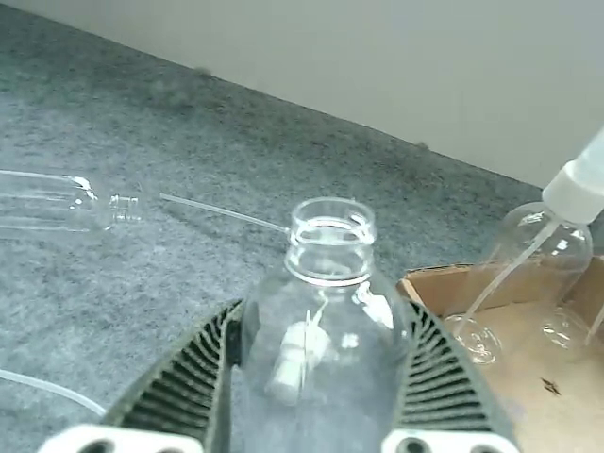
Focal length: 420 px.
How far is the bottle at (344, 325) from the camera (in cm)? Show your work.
True span ≈ 4.4 cm
Endpoints: (242, 325), (409, 325)
Span in the image = 409 - 242 = 167 px
Distance from the camera = focal length · true span / span in the image = 420 · 4.4 / 167 = 11.1 cm
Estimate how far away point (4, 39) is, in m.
0.435
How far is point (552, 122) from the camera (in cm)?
38.5
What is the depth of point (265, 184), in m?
0.334
